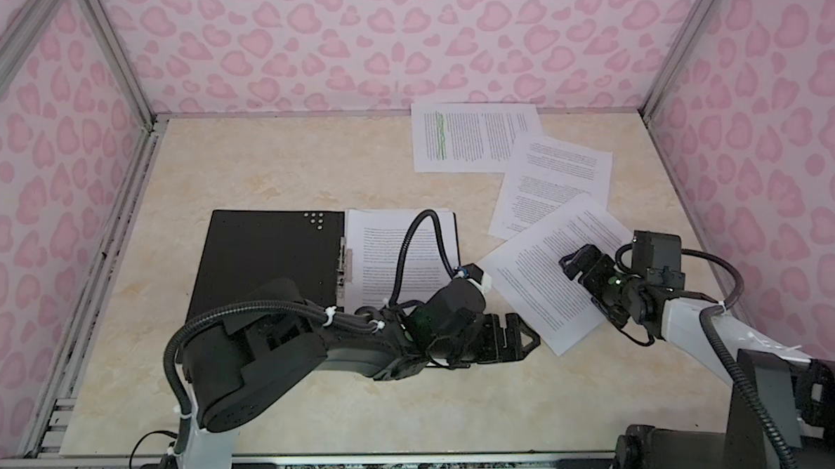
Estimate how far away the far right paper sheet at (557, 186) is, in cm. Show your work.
Opposite edges: (503, 181), (611, 190)
True size ≈ 22.1 cm
Size in pixels = √((611 - 503)² + (190 - 181)²) = 108 px
Focal length ≈ 530 px
Distance from the camera = focal length · true size / size in pixels = 530 · 22.1 / 108 = 108.5 cm
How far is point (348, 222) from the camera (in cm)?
102.9
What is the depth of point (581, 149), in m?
1.171
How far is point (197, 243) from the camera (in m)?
1.024
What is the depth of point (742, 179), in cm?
98.5
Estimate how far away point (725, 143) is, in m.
1.028
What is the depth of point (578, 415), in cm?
82.0
